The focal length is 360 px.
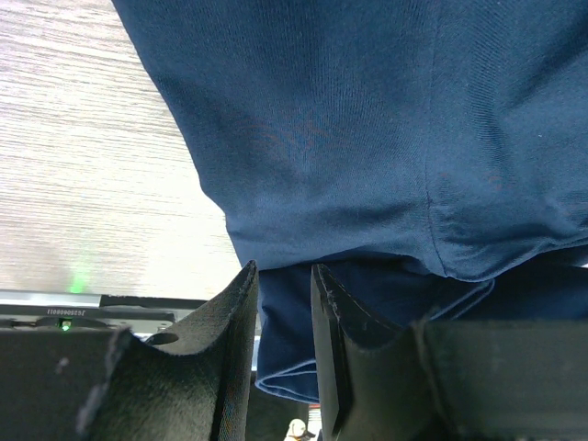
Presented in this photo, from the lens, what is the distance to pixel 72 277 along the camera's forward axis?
274mm

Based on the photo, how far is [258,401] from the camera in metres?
1.046

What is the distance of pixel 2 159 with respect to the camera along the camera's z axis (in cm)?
14.5

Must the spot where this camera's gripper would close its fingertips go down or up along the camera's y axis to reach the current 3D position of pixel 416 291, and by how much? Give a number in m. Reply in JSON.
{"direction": "down", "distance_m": 0.021}

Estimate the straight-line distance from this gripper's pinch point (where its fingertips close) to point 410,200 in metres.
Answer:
0.059

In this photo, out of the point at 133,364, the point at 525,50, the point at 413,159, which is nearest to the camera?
the point at 133,364

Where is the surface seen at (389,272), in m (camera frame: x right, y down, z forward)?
(0.056, 0.029, 0.213)

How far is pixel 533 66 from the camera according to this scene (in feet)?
0.313

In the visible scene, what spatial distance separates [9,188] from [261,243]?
0.120 metres

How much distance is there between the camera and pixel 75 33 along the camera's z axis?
0.320 feet

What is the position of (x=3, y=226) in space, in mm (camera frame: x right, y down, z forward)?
(-162, 2, 198)

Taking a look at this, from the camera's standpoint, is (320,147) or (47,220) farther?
(47,220)

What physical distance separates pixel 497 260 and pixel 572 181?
0.151 feet

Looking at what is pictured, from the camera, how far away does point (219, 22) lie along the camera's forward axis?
3.44 inches

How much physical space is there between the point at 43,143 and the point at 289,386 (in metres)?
0.167

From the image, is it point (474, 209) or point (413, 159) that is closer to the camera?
point (413, 159)

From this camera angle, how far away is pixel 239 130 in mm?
125

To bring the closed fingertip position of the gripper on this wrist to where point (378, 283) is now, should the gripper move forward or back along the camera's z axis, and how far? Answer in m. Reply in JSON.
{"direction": "forward", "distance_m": 0.060}

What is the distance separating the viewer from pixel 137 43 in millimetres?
93

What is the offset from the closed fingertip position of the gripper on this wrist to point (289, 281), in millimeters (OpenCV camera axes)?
(0, 18, 74)

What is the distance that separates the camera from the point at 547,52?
9.1 centimetres

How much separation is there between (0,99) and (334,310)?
12.7 centimetres

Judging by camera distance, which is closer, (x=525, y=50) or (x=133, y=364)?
(x=133, y=364)

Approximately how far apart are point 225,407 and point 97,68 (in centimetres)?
10.2

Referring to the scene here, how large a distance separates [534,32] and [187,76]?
91 mm

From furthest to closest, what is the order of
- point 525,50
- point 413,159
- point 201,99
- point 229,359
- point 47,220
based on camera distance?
point 47,220 → point 413,159 → point 201,99 → point 525,50 → point 229,359

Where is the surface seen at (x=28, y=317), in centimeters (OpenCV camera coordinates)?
(-27.1, 9.7, 36.3)
